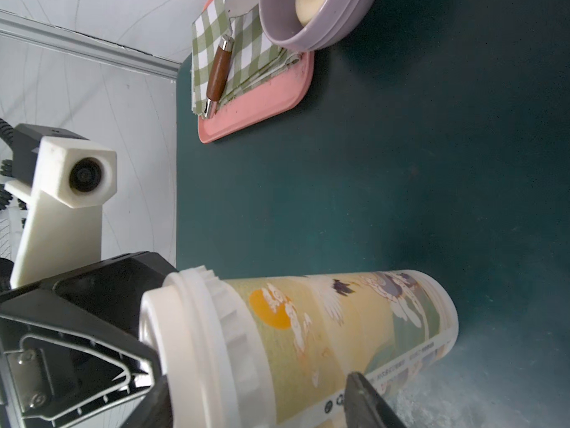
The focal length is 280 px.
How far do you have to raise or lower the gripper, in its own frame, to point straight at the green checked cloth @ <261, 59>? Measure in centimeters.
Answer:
up by 11.4 centimeters
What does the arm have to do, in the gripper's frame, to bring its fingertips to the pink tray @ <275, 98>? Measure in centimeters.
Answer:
right by 2.6 centimeters, up by 7.4 centimeters, forward by 30.9 centimeters
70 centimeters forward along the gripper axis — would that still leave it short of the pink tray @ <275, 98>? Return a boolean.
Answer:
false
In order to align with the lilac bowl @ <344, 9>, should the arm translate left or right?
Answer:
right
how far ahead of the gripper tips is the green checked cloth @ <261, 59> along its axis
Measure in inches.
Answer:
13.6 inches
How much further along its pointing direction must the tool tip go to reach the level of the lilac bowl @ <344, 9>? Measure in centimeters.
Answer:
20.1 centimeters
